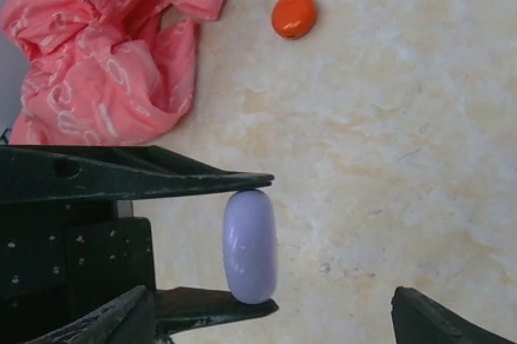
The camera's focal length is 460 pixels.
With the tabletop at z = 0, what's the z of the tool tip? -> Approx. 9.4 in
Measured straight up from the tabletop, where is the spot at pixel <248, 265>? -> Approx. 8.4 in
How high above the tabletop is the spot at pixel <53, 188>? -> Approx. 10.5 in
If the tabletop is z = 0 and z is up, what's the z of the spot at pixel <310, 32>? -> Approx. 0.0 in
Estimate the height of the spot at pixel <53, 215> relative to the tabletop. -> Approx. 9.9 in
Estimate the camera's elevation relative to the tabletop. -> Approx. 14.5 in
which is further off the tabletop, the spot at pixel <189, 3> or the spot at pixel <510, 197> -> The spot at pixel <189, 3>
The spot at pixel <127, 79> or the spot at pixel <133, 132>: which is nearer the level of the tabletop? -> The spot at pixel <133, 132>
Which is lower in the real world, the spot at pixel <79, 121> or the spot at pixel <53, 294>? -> The spot at pixel <79, 121>
